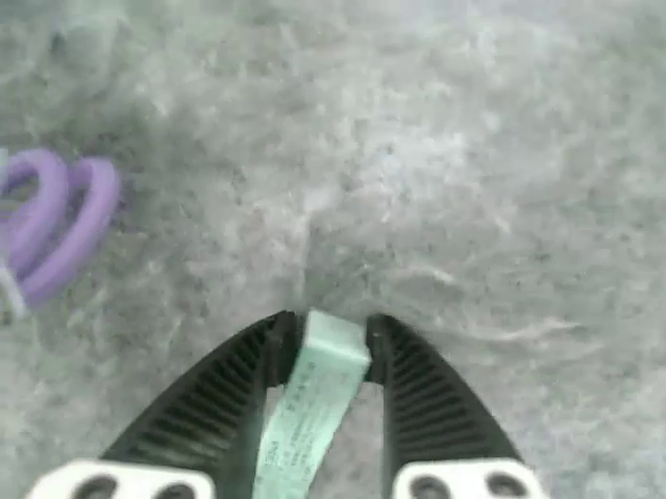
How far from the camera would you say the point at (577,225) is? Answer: 107 mm
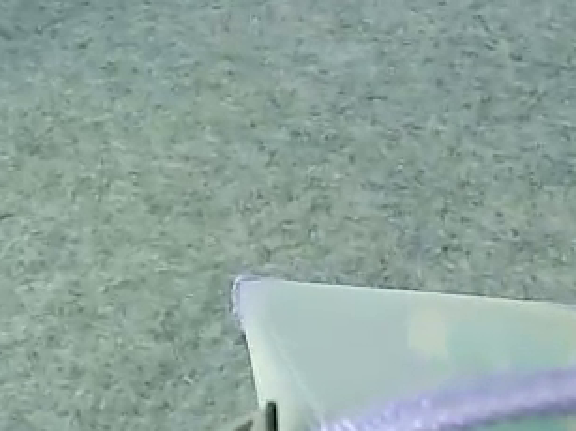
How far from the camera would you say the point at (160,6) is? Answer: 420 mm
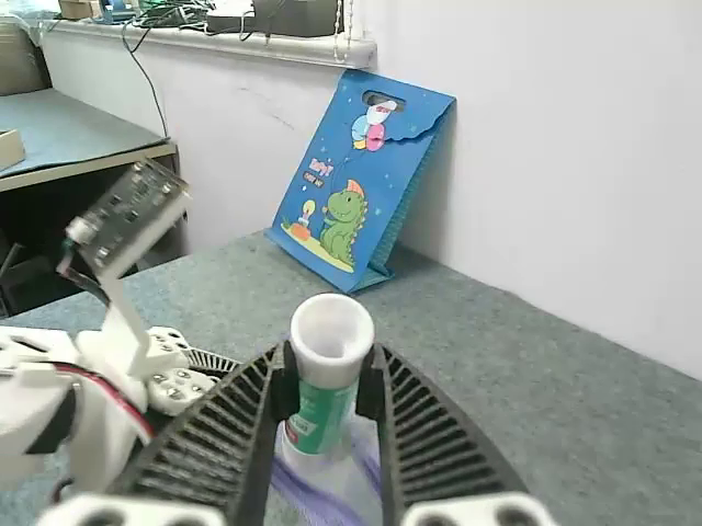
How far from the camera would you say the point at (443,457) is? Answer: 87 mm
